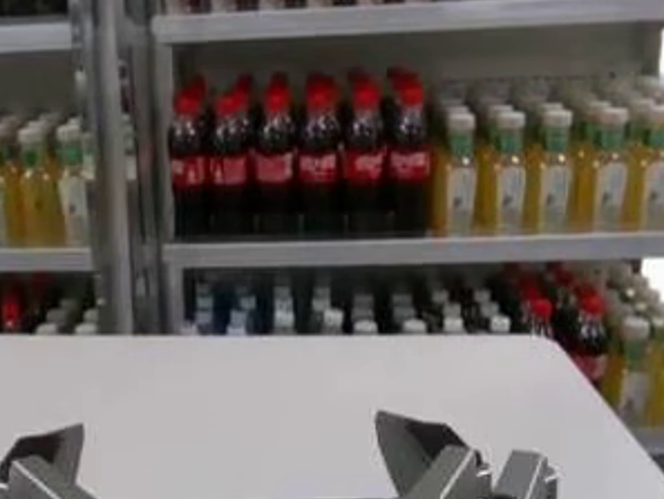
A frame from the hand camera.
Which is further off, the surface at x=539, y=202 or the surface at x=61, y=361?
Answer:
surface at x=539, y=202
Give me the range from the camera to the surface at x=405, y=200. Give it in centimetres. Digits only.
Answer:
120.7
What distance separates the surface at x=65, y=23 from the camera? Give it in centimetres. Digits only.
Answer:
108.5
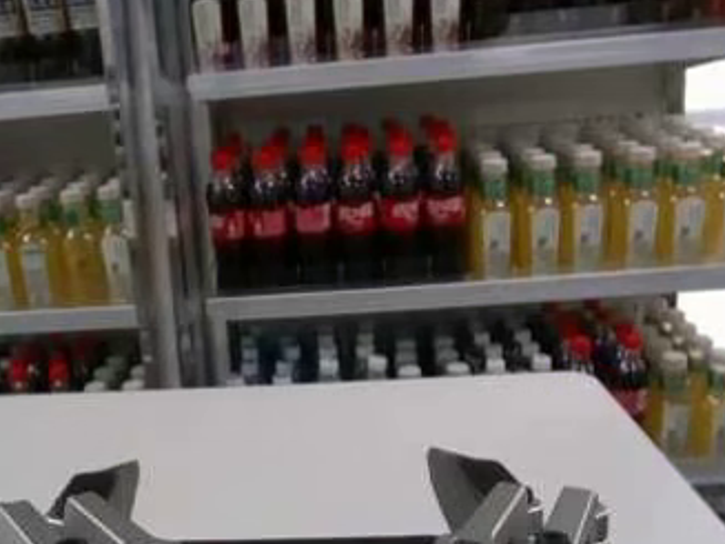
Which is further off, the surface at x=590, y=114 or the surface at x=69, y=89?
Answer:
surface at x=590, y=114
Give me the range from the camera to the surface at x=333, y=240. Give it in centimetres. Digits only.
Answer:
120.8
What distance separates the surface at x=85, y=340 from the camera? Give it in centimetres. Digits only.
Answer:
135.9
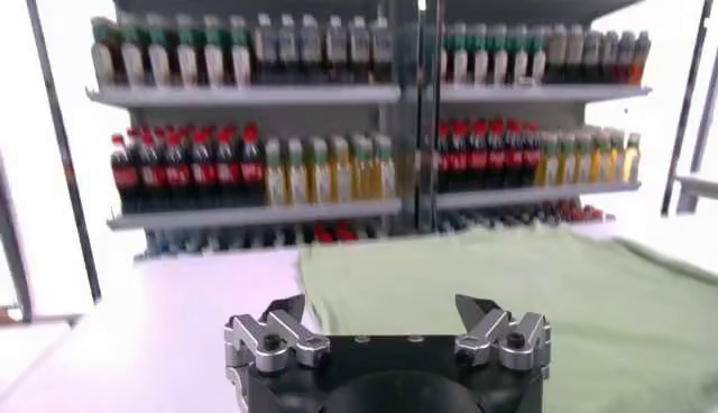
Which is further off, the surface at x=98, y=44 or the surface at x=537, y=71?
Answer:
surface at x=537, y=71
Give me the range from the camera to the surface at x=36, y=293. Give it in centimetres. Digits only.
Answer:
170.2
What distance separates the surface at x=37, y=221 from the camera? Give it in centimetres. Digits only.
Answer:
159.9
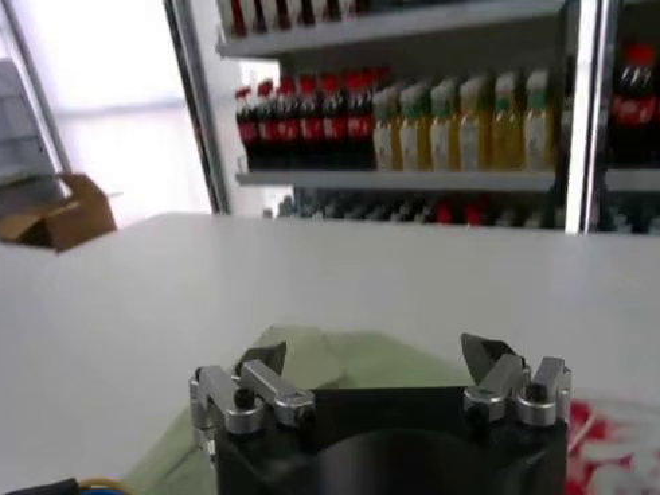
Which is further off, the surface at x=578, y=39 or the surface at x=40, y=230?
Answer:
surface at x=40, y=230
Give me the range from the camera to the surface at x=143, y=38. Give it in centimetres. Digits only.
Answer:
212.8
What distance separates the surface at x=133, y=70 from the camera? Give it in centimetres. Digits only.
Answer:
222.8
